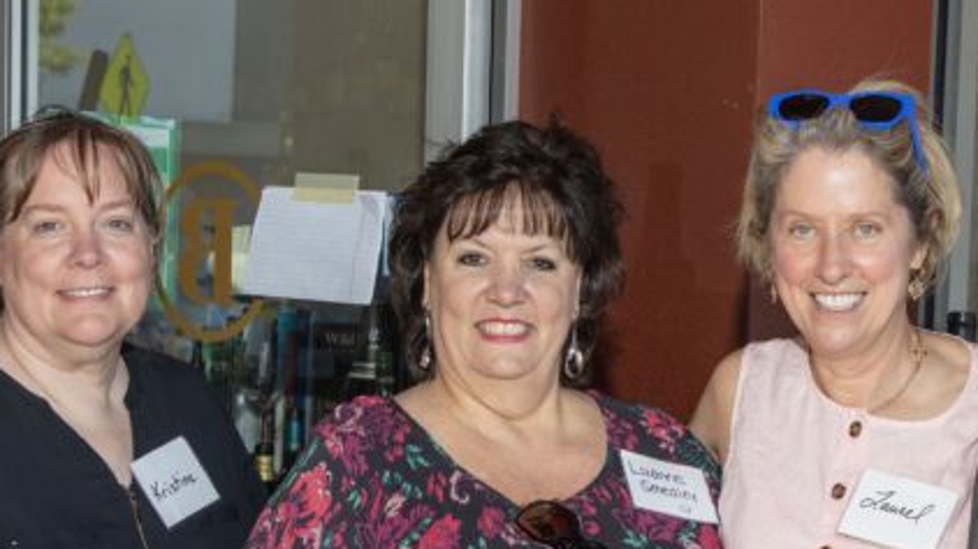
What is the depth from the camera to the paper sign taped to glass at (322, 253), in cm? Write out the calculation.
Edges: (246, 247), (384, 246)
Physical span across the line of sight ≈ 22.7 cm
Apparent span = √((384 − 246)² + (247 − 246)²) = 138 px
Focal length ≈ 2010 px
Depth = focal length × physical span / apparent span = 2010 × 22.7 / 138 = 330.6 cm
